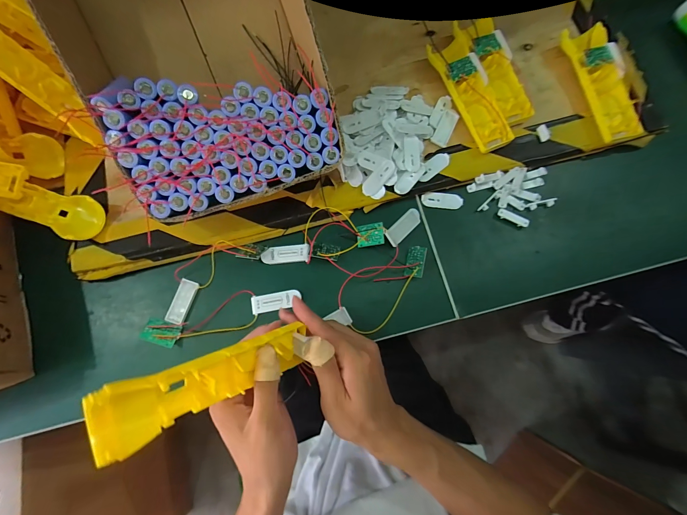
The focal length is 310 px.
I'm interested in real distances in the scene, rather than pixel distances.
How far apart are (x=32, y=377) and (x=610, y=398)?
1375 mm

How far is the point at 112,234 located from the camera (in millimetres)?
372

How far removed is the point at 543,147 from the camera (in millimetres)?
391

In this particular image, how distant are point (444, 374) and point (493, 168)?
79.8cm

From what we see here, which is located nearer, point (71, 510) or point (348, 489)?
point (348, 489)

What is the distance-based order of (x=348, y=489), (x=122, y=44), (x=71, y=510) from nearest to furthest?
(x=122, y=44) → (x=348, y=489) → (x=71, y=510)

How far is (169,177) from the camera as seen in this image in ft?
0.986

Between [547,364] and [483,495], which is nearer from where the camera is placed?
[483,495]

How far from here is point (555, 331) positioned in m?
0.987

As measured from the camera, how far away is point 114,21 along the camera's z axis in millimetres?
324

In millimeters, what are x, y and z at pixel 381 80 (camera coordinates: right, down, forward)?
(51, -239, 417)

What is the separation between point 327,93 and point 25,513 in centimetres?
79.1

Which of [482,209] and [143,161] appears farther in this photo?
[482,209]

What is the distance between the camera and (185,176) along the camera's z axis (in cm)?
30.3

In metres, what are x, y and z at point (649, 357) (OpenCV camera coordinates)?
(0.792, 0.261, 0.800)

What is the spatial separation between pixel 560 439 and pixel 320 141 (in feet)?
3.843

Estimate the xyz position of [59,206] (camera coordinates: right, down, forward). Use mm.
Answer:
(-343, -61, 372)

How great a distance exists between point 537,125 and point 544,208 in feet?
0.350

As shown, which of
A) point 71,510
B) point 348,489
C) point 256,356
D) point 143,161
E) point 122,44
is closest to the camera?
point 256,356

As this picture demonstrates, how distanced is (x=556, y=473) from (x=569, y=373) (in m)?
0.313

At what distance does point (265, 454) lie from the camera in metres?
0.244

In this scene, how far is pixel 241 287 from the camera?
0.372m

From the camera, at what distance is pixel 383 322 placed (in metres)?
0.350
